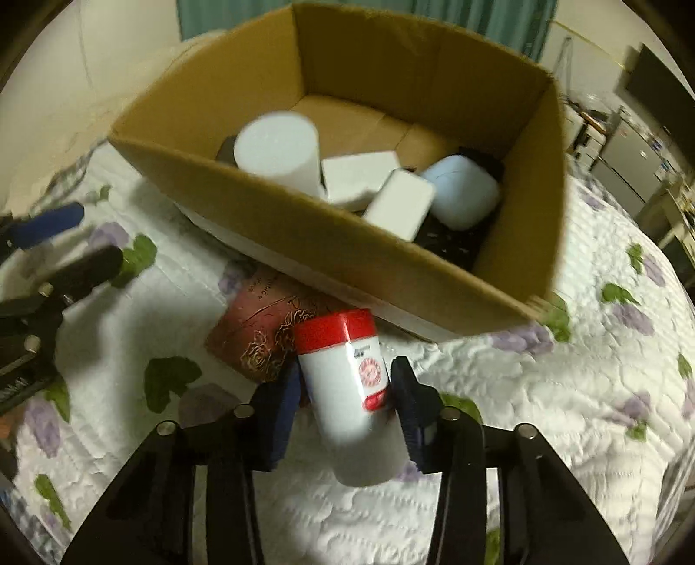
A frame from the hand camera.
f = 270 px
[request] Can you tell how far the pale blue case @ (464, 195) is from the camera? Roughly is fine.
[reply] 141 mm.
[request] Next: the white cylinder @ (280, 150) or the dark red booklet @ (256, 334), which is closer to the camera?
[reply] The white cylinder.
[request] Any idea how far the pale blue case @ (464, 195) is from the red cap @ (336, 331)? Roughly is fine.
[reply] 111 mm.
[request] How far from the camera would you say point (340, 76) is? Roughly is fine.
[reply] 190 mm.
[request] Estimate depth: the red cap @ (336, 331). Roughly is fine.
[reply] 100 mm.
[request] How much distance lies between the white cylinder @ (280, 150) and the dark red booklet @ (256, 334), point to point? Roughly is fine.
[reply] 95 mm.
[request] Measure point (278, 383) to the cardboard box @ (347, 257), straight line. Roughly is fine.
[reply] 53 mm.
